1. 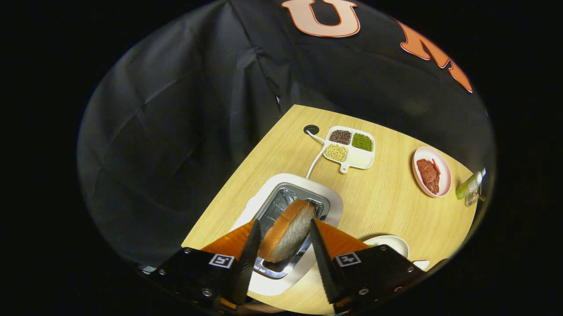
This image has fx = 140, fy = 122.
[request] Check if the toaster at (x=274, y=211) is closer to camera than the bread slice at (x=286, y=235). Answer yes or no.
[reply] No.
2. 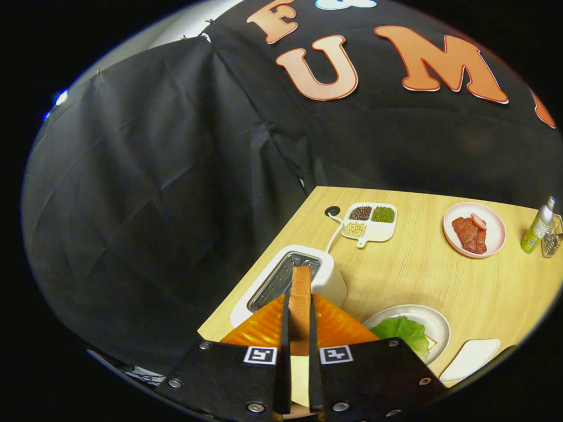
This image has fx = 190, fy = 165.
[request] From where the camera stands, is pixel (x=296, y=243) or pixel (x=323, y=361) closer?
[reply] Pixel (x=323, y=361).
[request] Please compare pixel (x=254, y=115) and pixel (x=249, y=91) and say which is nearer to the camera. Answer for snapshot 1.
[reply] Pixel (x=249, y=91).
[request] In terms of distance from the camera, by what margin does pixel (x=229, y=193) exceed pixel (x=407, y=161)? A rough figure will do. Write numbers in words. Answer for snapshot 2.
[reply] Thirty-five centimetres.
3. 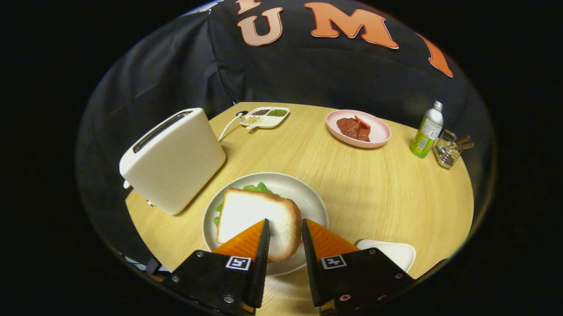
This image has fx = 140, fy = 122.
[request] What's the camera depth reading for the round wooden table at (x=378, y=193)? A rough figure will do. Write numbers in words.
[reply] Twenty-three centimetres.
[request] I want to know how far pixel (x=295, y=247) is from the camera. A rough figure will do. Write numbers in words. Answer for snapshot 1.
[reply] Fourteen centimetres.
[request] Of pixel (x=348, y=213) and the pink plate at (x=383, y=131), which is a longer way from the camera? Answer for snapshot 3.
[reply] The pink plate at (x=383, y=131).
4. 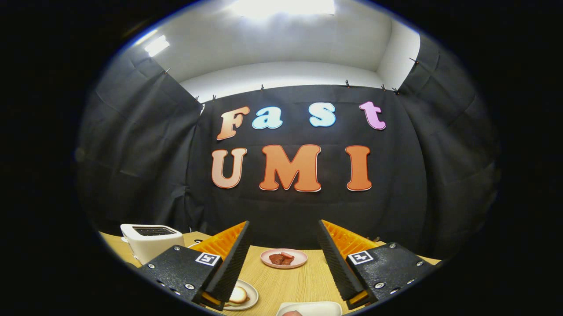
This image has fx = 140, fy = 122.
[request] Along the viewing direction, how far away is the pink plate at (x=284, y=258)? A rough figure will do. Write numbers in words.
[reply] Forty-five centimetres.
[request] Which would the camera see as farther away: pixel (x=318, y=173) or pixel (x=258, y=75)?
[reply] Pixel (x=258, y=75).
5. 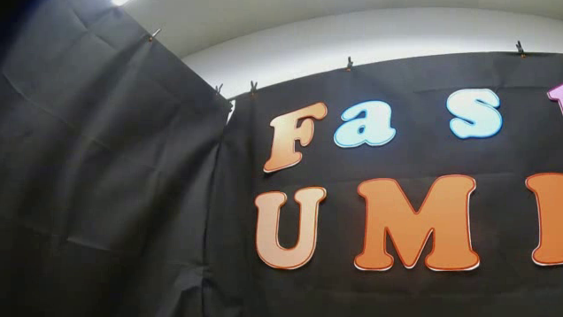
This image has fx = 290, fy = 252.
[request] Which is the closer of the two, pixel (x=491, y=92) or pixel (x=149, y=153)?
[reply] Pixel (x=491, y=92).
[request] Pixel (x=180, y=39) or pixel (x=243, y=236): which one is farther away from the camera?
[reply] Pixel (x=180, y=39).
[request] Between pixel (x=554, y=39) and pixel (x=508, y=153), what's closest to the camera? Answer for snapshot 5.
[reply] Pixel (x=508, y=153).
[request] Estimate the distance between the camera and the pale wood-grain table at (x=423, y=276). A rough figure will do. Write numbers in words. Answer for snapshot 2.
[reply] Thirty-two centimetres.
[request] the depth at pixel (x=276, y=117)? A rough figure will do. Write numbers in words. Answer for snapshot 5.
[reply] One hundred forty-one centimetres.
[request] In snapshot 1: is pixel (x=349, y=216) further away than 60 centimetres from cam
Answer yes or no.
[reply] No.
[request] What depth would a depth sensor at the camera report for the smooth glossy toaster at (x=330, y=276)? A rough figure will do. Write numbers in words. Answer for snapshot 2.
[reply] Twenty-eight centimetres.
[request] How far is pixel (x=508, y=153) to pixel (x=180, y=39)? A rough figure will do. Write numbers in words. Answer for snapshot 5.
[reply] Three hundred thirteen centimetres.
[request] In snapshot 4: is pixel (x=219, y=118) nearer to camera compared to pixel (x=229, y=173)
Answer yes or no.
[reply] No.
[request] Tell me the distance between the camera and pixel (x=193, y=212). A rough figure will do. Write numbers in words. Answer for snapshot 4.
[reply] Ninety-seven centimetres.
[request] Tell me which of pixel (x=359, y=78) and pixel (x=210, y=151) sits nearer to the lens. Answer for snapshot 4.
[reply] Pixel (x=210, y=151).
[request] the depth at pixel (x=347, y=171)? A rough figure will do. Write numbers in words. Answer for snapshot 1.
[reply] Thirty-six centimetres.
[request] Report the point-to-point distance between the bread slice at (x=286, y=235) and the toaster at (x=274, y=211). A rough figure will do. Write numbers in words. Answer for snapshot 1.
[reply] Seven centimetres.
